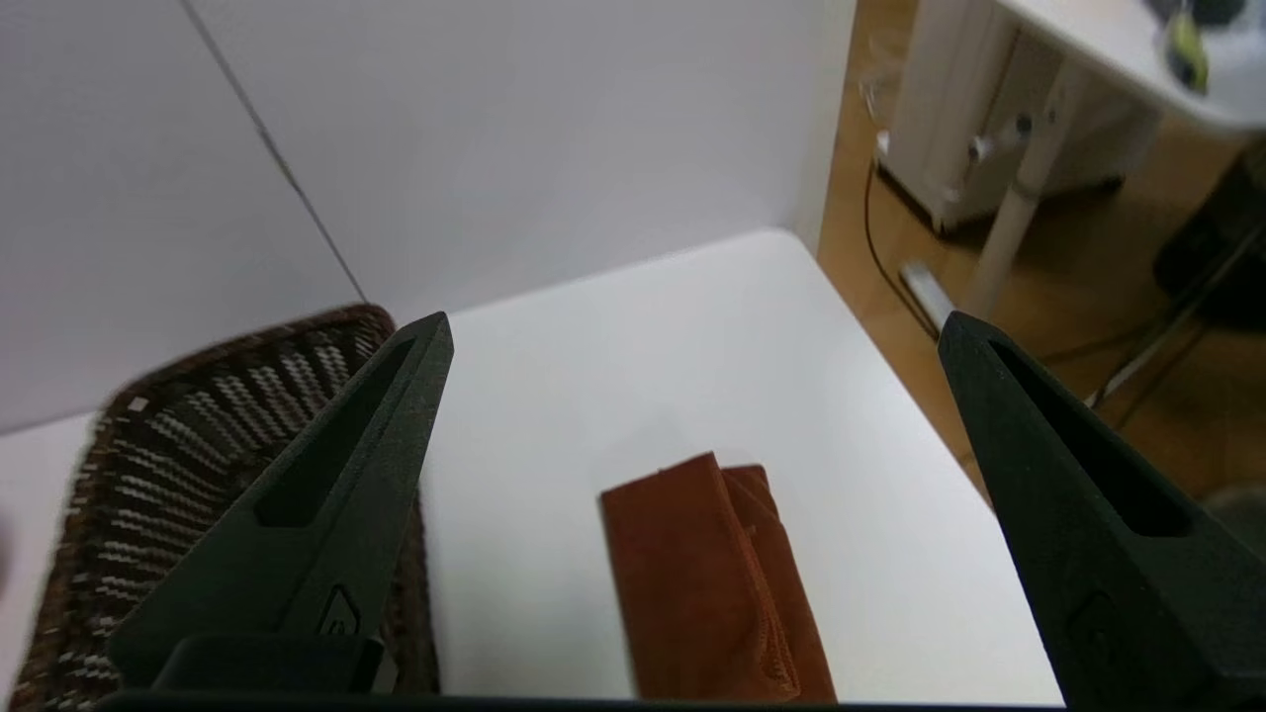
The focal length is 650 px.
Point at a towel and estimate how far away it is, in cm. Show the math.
Position in the image: (707, 583)
Edge pixels: (622, 618), (798, 570)
Size in the image = √((798 - 622)² + (618 - 570)²) = 182 px
Actual size ≈ 11.3 cm
Depth = focal length × actual size / size in the image = 650 × 11.3 / 182 = 40.4 cm
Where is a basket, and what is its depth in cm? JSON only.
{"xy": [149, 465], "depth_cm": 44.3}
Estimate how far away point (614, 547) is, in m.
0.419
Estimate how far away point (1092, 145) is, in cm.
140.3
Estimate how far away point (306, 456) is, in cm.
8.8
